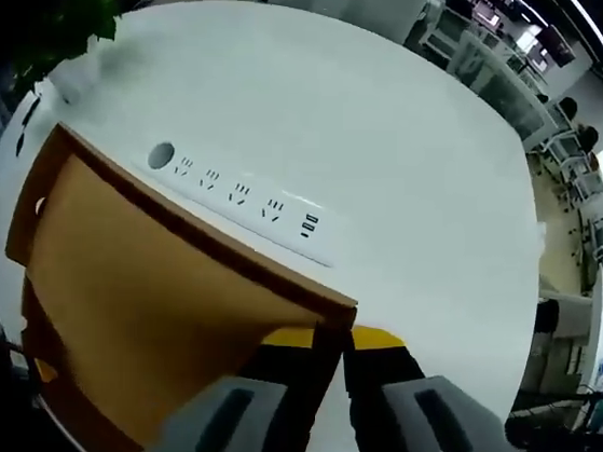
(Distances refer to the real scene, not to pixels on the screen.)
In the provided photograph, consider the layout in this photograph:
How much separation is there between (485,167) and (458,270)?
24.5 cm

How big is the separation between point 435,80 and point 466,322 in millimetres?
532

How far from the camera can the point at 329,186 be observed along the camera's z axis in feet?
0.870

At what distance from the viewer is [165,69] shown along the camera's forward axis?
300 millimetres

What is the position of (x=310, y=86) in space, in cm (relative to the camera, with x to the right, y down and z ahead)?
(1.0, -22.3, 31.6)

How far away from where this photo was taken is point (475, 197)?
30.0 centimetres

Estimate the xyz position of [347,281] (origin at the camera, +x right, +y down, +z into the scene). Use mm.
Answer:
(49, 59, 234)

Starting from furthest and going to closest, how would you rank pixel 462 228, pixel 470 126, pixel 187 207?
pixel 470 126, pixel 462 228, pixel 187 207

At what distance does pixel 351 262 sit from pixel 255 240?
0.105m

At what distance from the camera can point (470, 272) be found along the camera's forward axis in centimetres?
25.7

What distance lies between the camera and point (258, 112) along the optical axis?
0.286 metres

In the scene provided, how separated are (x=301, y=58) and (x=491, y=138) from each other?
1.539 feet

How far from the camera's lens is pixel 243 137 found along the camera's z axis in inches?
10.63

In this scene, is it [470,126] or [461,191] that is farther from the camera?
[470,126]

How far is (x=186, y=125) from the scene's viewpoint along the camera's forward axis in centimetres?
26.6

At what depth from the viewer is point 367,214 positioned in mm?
261

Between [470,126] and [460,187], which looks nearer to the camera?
[460,187]

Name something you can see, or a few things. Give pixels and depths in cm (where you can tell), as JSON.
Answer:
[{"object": "white power strip", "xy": [247, 201], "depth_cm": 24.7}, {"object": "flat cardboard lid", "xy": [145, 271]}, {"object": "green plant", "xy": [74, 12]}]
